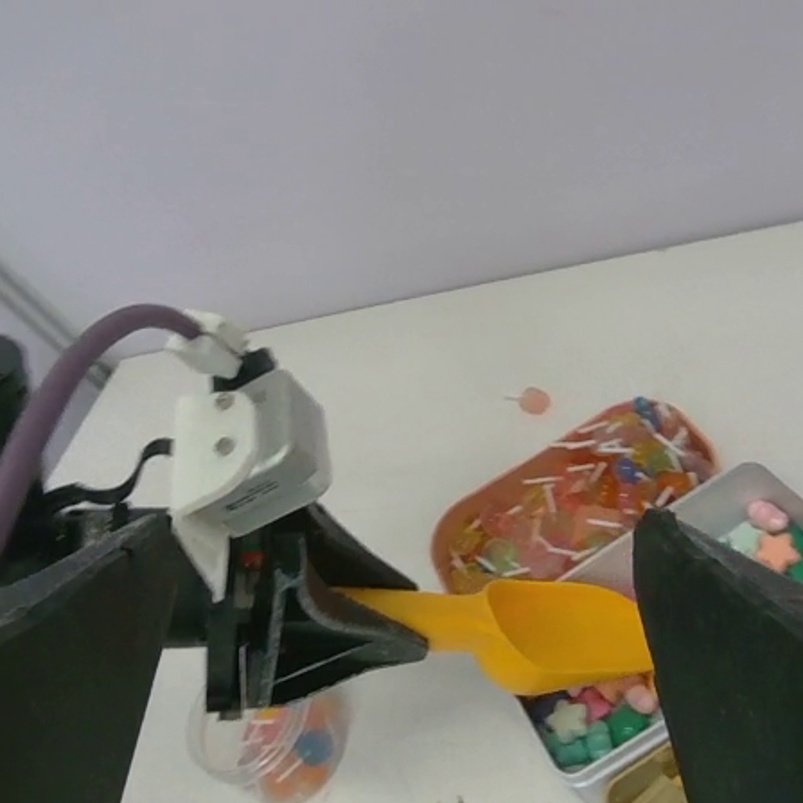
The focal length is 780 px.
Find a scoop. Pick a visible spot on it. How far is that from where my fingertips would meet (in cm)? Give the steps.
Where the fingertips would meet: at (402, 531), depth ≈ 14.9 cm
Scoop: at (552, 636), depth ≈ 38.2 cm
Forward = object depth − fingertip depth = 38.2 − 14.9 = 23.3 cm
Right of the fingertips ≈ 7.2 cm
Down from the fingertips ≈ 8.0 cm
Distance = √(forward² + right² + down²) = √(23.3² + 7.2² + 8.0²) = 25.7 cm
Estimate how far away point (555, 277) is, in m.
0.71
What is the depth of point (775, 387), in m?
0.52
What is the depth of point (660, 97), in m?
0.56
